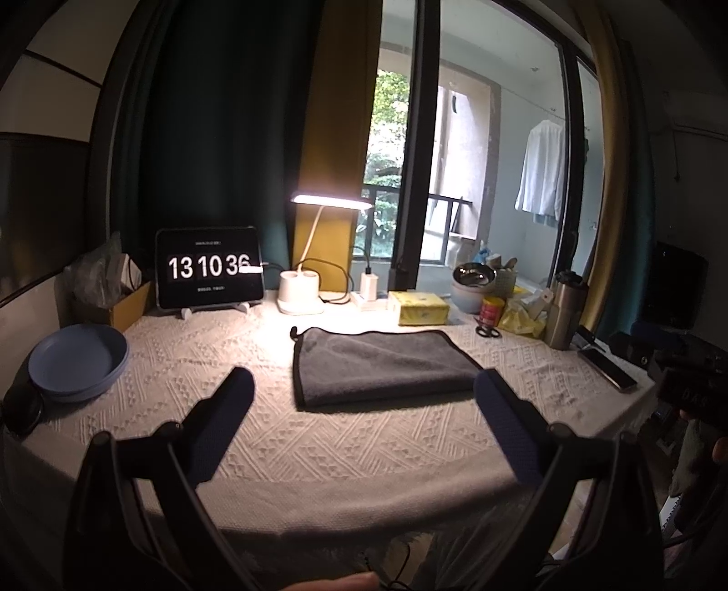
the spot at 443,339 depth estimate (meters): 0.514
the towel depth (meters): 0.420
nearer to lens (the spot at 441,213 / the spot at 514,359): spot at 514,359
